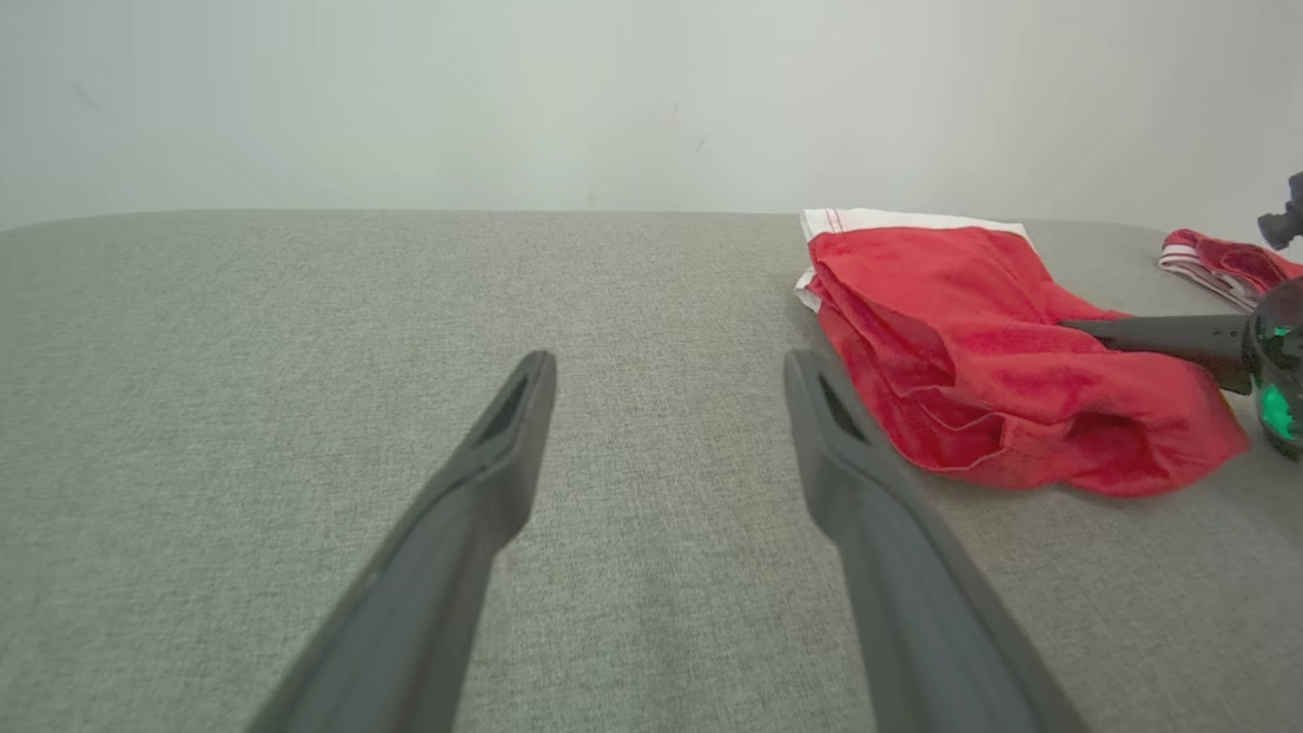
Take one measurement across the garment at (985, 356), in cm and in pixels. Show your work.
True size ≈ 14.6 cm
Edge pixels: (833, 345), (1206, 373)
Apparent size = √((1206 − 833)² + (373 − 345)²) = 374 px
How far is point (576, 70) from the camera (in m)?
0.540
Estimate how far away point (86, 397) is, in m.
0.206
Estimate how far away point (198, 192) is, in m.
0.528
